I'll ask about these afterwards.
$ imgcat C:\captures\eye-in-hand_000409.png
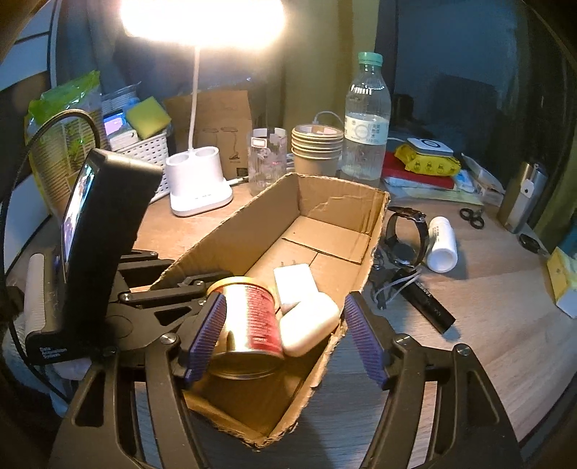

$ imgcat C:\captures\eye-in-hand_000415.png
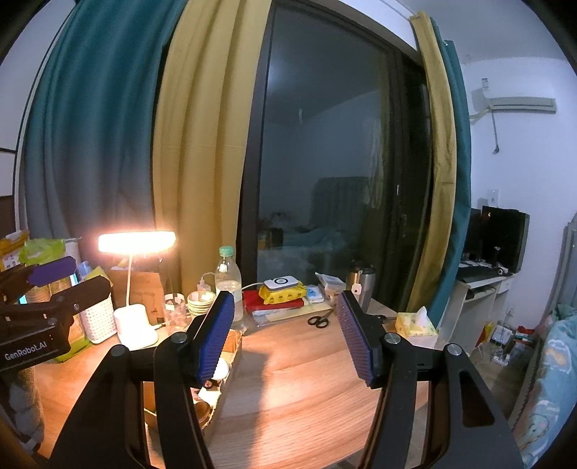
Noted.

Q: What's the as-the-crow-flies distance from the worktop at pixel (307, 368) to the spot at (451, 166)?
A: Roughly 114.0 centimeters
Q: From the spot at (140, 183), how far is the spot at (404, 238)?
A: Roughly 124.3 centimeters
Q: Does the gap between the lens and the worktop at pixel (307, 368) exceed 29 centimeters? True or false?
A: True
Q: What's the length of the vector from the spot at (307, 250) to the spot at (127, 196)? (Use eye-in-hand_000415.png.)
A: Roughly 72.9 centimeters
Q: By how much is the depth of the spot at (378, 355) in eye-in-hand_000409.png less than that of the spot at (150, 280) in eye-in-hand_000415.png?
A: 41.3 centimeters
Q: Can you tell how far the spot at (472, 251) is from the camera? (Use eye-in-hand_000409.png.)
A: Roughly 25.2 centimeters
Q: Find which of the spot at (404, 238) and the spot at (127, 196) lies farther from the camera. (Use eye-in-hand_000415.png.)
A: The spot at (404, 238)
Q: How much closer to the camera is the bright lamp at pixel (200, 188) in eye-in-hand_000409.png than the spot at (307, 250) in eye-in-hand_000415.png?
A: 61.5 centimeters
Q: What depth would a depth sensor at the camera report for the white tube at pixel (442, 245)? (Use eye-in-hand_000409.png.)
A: Roughly 21.2 centimeters
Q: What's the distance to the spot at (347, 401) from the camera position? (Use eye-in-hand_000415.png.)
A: Roughly 31.9 centimeters
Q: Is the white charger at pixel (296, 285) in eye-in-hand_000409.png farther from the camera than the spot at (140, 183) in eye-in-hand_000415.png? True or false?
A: False
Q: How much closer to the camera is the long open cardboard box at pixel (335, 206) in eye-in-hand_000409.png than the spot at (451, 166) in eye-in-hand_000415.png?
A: 59.9 centimeters
